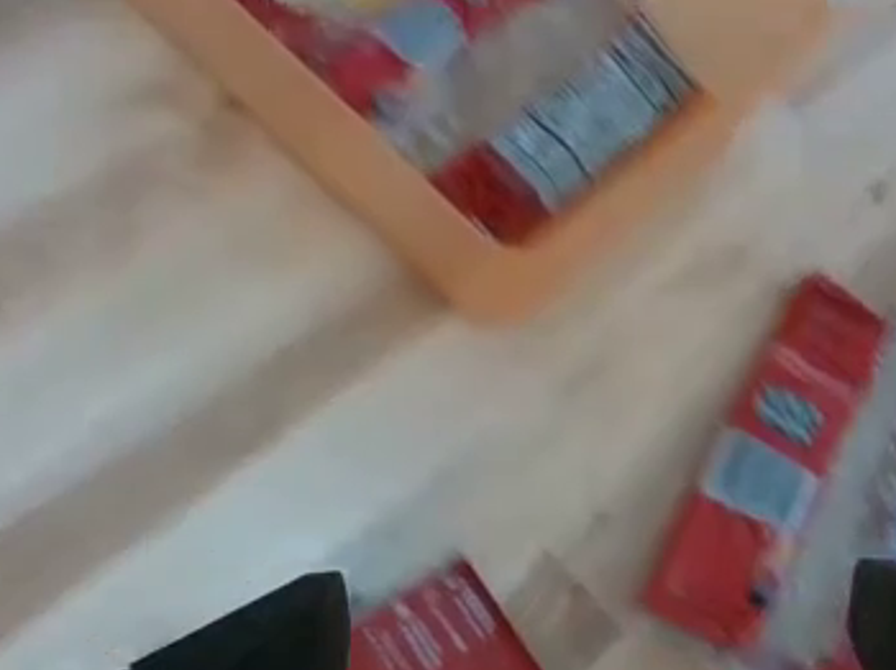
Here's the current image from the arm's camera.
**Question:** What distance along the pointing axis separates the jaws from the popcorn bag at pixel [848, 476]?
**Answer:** That'd be 0.21 m.

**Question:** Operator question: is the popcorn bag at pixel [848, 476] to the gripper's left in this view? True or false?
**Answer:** false

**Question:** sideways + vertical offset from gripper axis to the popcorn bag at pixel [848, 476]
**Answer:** It's 0.12 m right and 0.06 m down.

